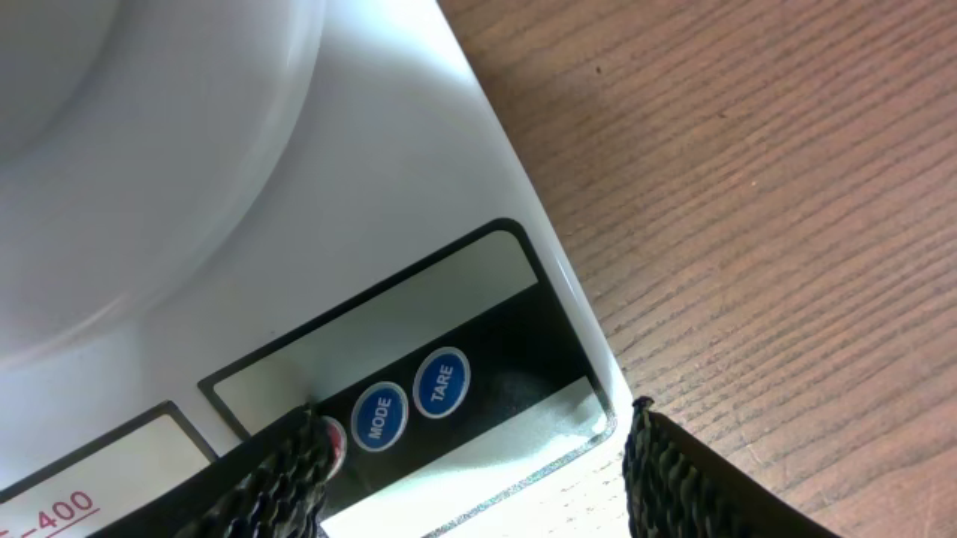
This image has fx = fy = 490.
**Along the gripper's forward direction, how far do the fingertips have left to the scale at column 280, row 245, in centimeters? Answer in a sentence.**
The axial distance from the jaws to the scale at column 280, row 245 is 1.0 cm.

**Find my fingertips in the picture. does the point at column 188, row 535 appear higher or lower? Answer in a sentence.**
In the picture, the point at column 188, row 535 appears lower than the fingertips.

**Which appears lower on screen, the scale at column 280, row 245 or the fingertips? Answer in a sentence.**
In the photo, the fingertips appear lower than the scale at column 280, row 245.

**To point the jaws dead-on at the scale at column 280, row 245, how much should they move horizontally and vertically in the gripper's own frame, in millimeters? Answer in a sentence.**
To center the scale at column 280, row 245 on the tool axis, the gripper moves 36 mm left and 37 mm up.

